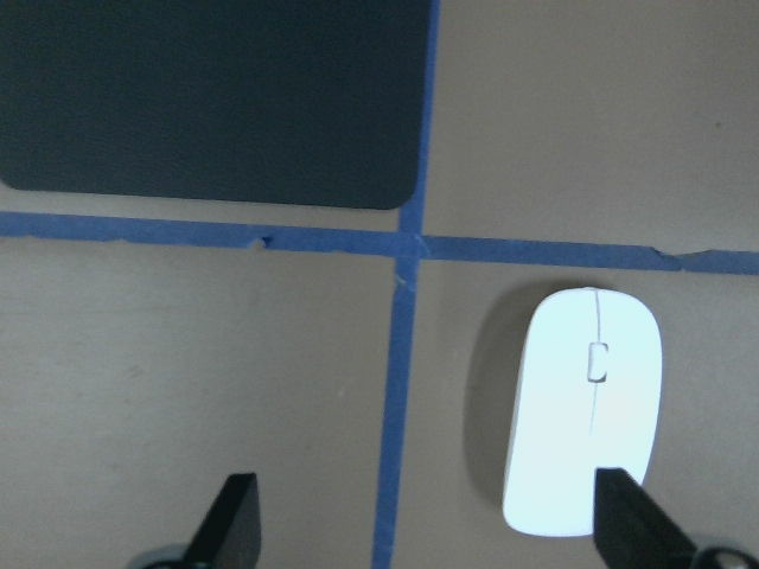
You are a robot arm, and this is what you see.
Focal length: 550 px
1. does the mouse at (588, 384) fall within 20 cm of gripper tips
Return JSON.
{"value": true}
